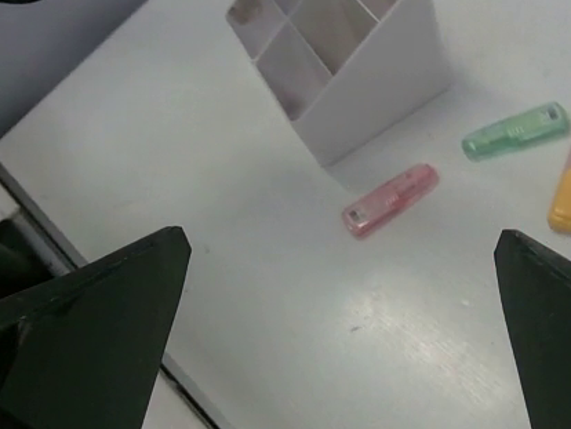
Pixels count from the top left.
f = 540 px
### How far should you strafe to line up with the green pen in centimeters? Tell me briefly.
Roughly 14.9 cm right for the green pen.

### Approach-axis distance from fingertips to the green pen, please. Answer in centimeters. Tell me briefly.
22.4 cm more.

